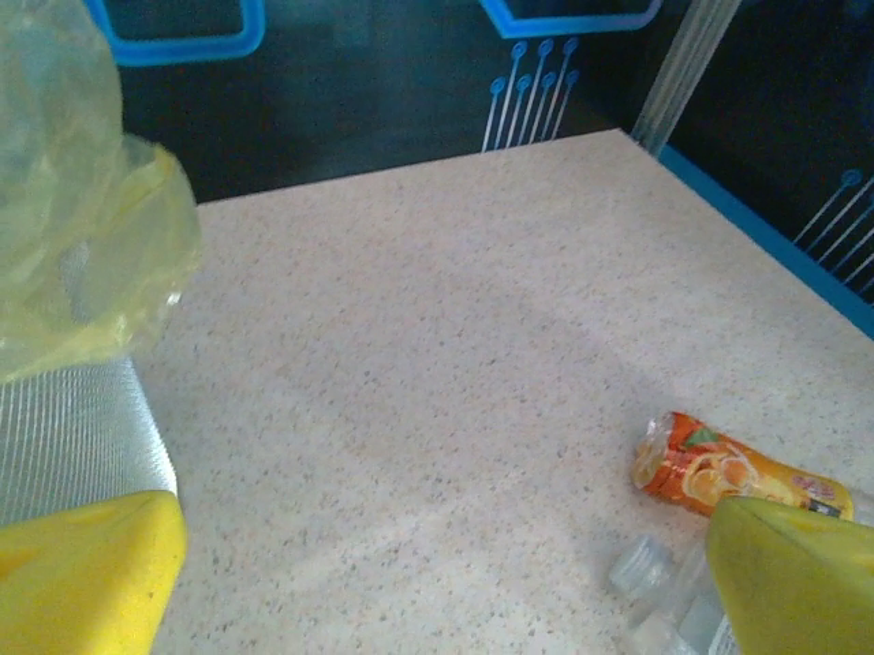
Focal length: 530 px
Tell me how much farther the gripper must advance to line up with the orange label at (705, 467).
Something like 21.1 centimetres.

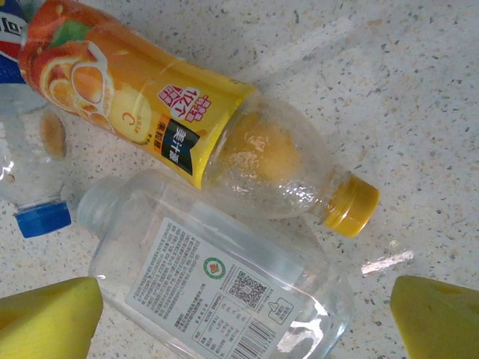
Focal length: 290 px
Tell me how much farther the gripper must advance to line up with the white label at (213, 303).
Something like 4.3 centimetres.

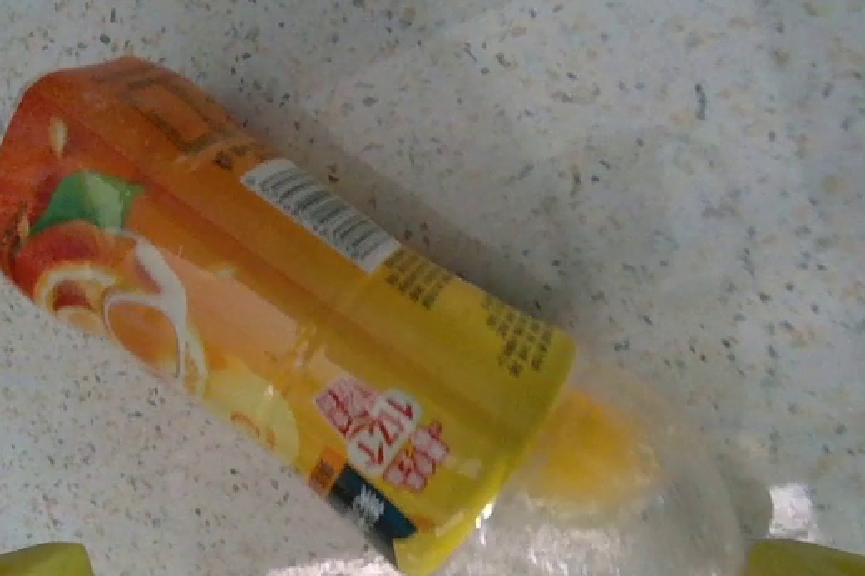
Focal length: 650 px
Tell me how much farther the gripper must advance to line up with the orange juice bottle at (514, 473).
Something like 2.5 centimetres.

